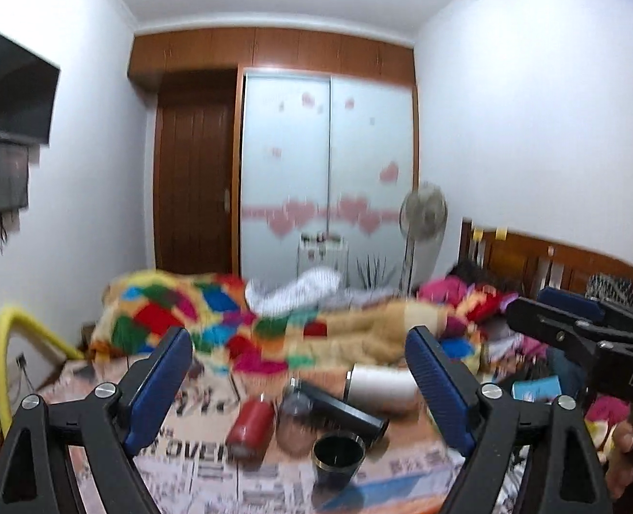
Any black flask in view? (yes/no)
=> Yes
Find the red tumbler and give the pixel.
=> 251,426
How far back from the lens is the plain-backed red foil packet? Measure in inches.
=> Not in view
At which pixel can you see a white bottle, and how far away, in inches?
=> 380,384, 20.0 inches
